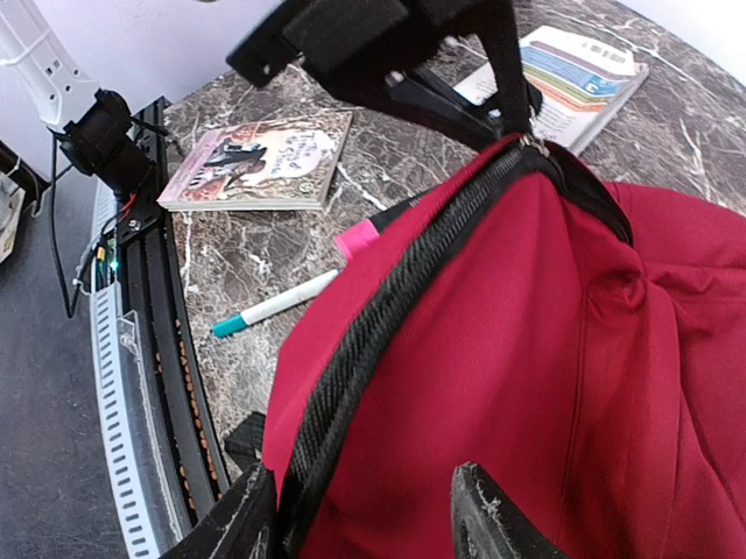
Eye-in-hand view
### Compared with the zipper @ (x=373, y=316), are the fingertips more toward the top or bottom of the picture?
bottom

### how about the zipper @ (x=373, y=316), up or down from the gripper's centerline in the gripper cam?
up

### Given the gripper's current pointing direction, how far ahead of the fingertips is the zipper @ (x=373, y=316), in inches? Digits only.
0.8

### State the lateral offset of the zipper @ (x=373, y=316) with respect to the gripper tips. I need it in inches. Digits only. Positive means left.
-0.1

